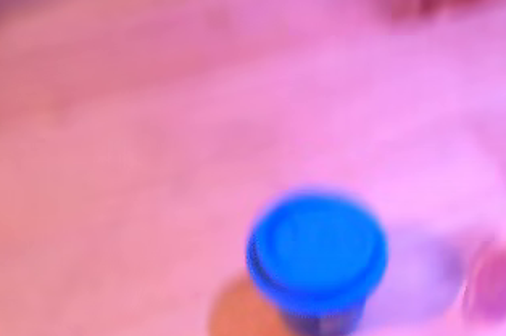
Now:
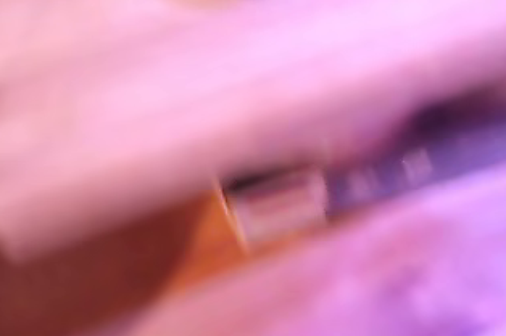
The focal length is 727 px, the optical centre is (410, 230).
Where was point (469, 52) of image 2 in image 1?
out of view
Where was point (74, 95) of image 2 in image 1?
out of view
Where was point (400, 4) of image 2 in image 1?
out of view
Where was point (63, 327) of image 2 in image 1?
out of view
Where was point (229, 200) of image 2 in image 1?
out of view
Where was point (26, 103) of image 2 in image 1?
out of view
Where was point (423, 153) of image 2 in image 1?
out of view
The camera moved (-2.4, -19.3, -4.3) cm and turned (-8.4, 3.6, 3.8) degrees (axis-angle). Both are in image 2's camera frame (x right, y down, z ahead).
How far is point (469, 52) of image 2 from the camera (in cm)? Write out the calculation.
Match in image 1: out of view, so can't triangulate
Depth by eye ≈ 23.5 cm
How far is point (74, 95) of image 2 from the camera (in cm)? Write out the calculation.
Match in image 1: out of view, so can't triangulate
Depth by eye ≈ 20.8 cm
